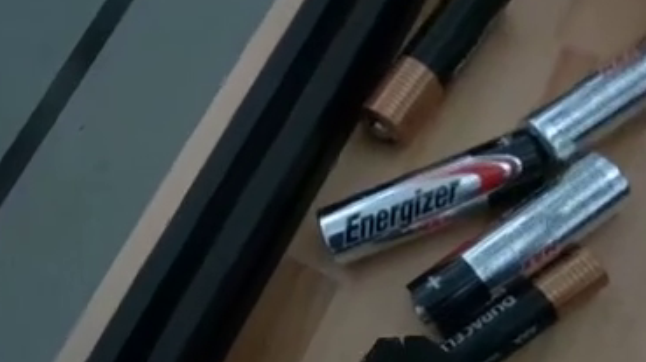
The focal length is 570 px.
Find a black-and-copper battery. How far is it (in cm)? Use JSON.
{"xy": [405, 100], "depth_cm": 12.9}
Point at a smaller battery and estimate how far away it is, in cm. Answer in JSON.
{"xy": [550, 224], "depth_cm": 11.4}
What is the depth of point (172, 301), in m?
0.120
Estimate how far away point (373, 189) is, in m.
0.124
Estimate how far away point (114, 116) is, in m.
1.233
